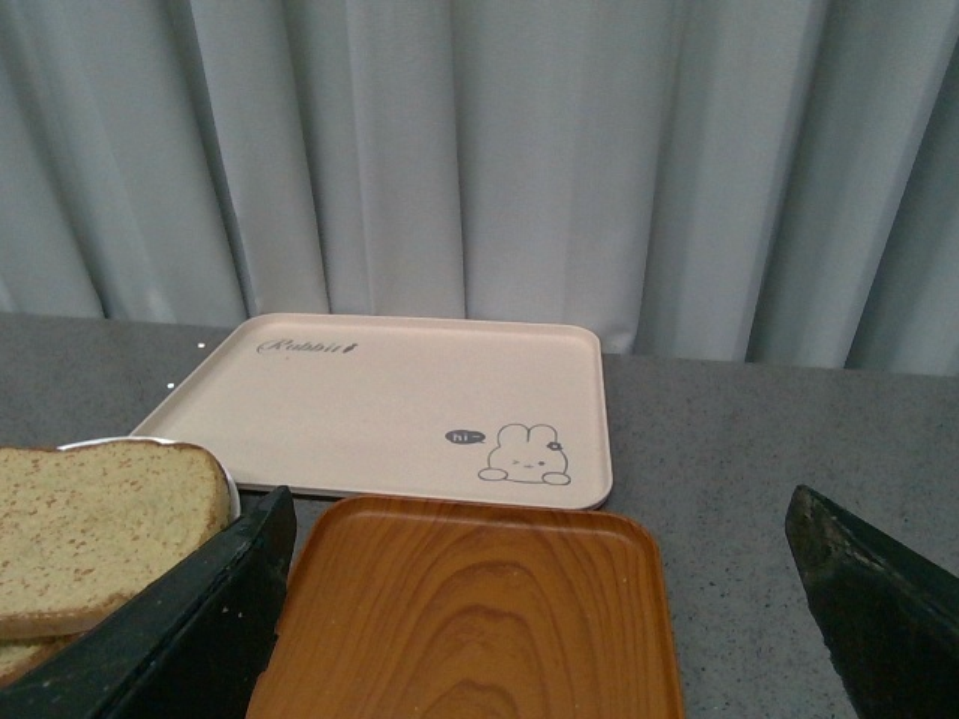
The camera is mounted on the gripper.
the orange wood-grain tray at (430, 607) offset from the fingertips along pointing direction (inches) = 6.2
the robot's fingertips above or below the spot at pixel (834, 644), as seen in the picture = above
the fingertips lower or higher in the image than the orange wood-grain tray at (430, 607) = higher
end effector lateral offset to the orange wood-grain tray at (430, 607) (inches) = 1.5 to the left
